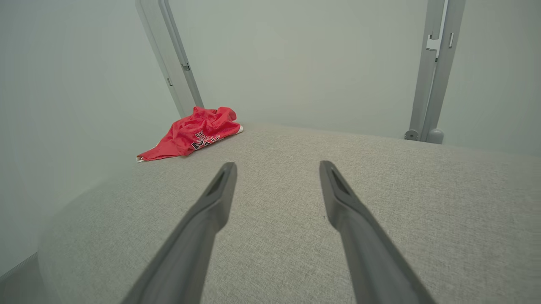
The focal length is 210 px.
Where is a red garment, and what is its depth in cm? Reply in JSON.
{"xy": [203, 128], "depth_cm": 48.6}
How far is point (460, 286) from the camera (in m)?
0.162
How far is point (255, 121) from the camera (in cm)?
98.2
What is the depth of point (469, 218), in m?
0.210
